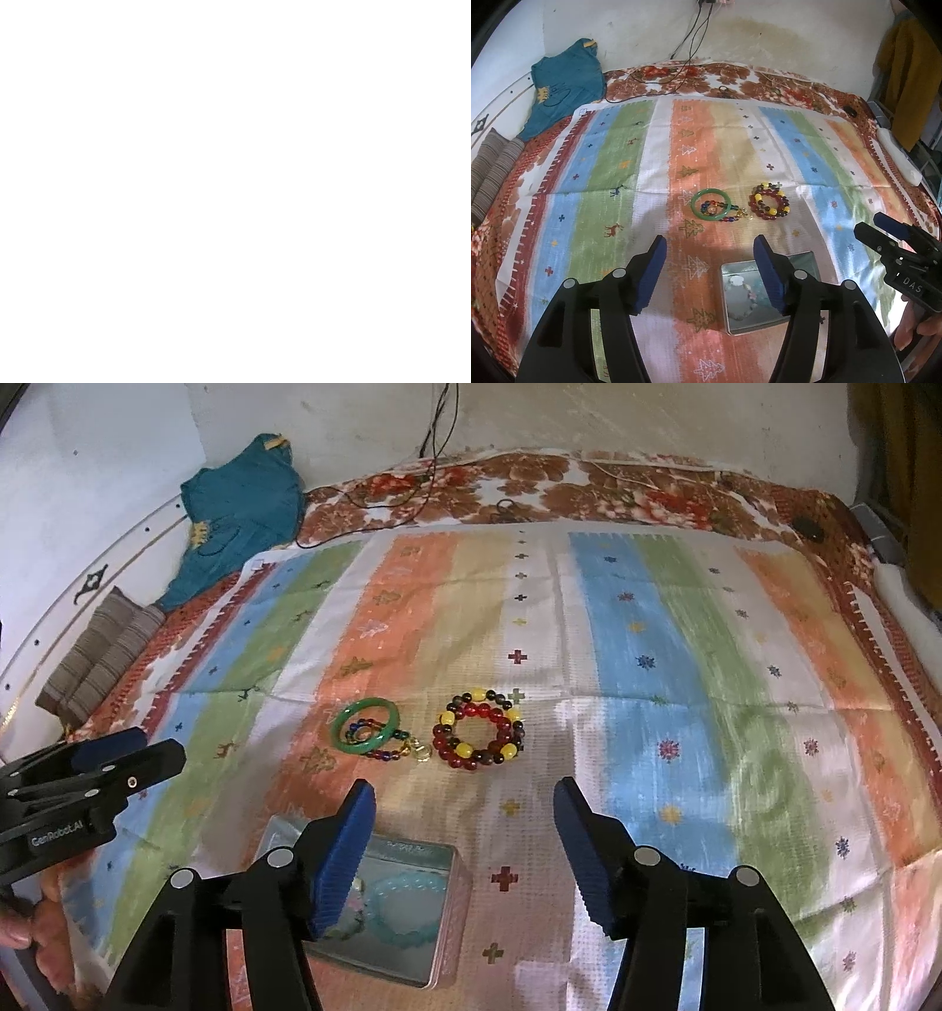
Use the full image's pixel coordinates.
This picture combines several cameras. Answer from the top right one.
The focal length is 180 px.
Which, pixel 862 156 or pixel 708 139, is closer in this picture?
pixel 708 139

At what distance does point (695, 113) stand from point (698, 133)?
0.378 feet

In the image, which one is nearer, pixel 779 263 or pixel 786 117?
pixel 779 263

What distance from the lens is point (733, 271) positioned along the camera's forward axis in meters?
0.249

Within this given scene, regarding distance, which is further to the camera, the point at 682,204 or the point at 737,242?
the point at 682,204

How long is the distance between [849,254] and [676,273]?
35.0cm

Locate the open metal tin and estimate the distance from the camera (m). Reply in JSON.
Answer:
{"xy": [736, 321], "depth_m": 0.215}

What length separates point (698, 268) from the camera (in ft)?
0.866

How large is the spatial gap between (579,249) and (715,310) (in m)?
0.250

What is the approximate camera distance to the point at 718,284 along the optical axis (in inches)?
9.90

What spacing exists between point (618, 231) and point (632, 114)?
403 millimetres

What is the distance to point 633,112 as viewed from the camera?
515 millimetres

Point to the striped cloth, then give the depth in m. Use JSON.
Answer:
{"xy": [618, 165], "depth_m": 0.374}

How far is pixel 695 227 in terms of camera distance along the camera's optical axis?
1.013ft

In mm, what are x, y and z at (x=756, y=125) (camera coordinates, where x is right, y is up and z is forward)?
(146, 216, 526)

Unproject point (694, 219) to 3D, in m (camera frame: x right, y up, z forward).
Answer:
(-0.028, -0.044, 0.319)

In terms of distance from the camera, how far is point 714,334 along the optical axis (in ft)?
0.660

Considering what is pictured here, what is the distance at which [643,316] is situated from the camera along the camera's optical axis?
201mm

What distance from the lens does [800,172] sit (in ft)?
1.357
